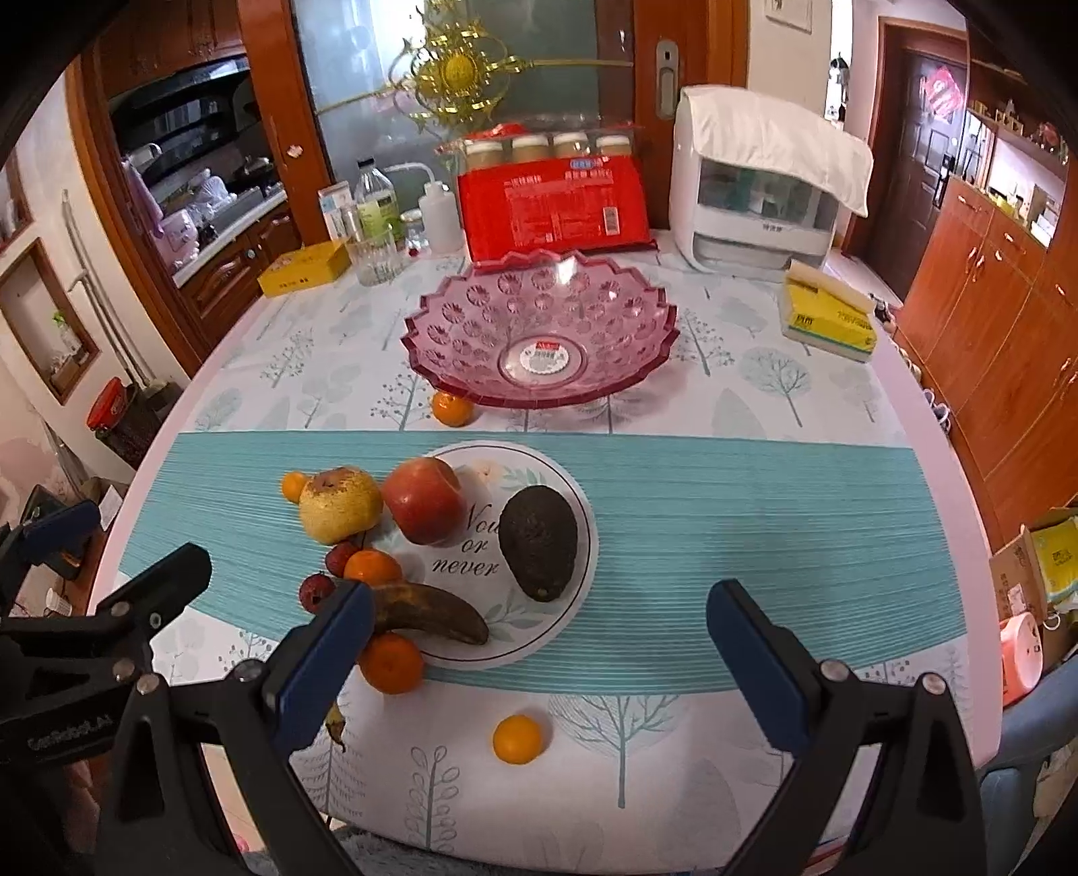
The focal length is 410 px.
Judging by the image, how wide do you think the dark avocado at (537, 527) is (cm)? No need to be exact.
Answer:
5 cm, roughly.
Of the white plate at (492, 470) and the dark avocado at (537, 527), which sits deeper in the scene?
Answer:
Farther: the white plate
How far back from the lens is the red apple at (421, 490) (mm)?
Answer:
Estimated at 291 mm.
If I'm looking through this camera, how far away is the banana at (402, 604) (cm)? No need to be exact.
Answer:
Depth: 25 cm.
